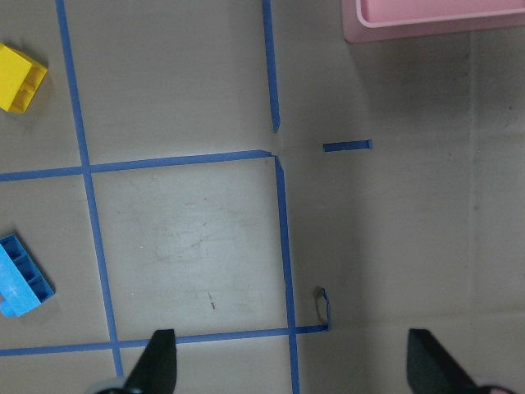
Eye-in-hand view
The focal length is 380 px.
To center the yellow block at 22,74 on the tool axis, the gripper moves 28.7 cm to the left and 16.6 cm up.
Seen from the camera, the yellow block at 22,74 lies at a depth of 42.7 cm.
